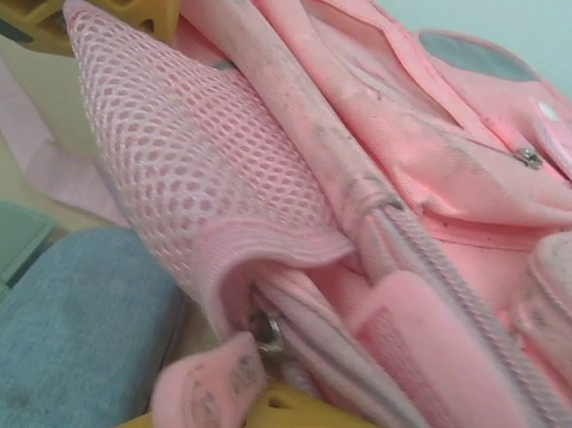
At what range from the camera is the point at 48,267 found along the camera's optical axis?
175mm

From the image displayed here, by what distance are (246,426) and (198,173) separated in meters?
0.044

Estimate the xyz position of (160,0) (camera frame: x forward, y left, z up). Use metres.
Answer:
(0.119, 0.031, 0.053)

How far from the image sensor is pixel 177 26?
0.142 m

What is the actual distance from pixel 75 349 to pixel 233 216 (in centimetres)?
9.5

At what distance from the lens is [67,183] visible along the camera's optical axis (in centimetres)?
25.8

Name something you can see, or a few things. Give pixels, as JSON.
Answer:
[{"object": "pink mesh pocket", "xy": [184, 173]}]

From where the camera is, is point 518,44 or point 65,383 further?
point 518,44

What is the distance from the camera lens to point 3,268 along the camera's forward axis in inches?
7.14

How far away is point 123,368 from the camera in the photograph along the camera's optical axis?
147 mm

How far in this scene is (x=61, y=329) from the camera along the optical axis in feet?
0.496

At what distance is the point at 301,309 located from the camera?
0.083 meters

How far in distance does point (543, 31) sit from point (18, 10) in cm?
50.9

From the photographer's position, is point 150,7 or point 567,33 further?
point 567,33

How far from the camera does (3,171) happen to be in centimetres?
25.3

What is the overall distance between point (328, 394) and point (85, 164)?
237 millimetres

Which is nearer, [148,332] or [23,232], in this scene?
[148,332]

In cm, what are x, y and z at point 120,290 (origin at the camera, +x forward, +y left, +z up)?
(16.9, 6.0, -2.8)
